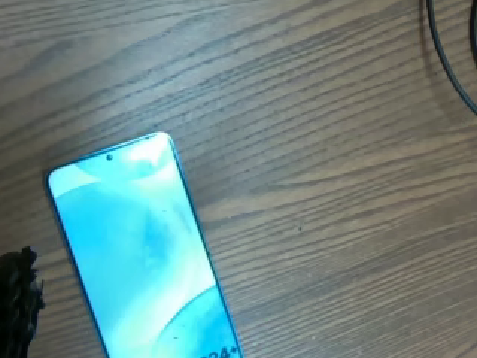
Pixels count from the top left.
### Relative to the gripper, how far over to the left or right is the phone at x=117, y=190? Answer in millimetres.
89 millimetres to the left.

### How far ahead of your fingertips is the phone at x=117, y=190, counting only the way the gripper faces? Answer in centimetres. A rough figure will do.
~16 centimetres.

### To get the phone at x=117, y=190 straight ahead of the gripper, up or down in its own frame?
Down.

